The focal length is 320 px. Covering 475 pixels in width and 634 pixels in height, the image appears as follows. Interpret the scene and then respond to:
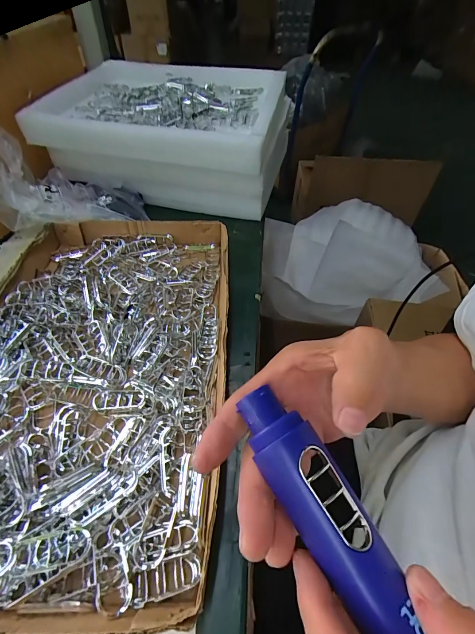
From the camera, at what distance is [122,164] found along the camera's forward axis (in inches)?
19.71

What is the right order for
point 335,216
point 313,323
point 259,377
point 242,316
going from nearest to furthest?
1. point 259,377
2. point 242,316
3. point 313,323
4. point 335,216

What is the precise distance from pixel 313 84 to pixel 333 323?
1.222 metres

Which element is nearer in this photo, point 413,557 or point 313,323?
point 413,557

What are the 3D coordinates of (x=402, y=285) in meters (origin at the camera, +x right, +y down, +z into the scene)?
(0.392, -0.075, 0.768)

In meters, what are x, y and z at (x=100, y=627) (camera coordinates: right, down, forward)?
(-0.084, 0.190, 0.198)

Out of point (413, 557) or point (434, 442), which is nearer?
point (413, 557)

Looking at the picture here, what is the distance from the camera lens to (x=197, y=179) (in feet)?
1.629

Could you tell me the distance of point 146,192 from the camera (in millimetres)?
551

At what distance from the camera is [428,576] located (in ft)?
0.490

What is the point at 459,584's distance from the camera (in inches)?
9.07

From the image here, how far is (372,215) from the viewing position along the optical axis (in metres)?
1.037

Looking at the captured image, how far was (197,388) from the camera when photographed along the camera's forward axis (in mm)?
316

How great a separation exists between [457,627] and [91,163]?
620 mm

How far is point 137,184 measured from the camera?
1.762ft

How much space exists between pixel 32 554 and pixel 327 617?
0.202 meters

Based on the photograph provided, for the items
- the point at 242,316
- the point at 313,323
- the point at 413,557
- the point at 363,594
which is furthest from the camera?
the point at 313,323

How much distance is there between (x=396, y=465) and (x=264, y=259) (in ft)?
3.209

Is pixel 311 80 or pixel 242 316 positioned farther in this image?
pixel 311 80

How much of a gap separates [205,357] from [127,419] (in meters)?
0.096

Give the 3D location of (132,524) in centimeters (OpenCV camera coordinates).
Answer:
(-8.1, 16.0, 25.1)

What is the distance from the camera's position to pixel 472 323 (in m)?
0.329

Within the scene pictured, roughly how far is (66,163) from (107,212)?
132mm
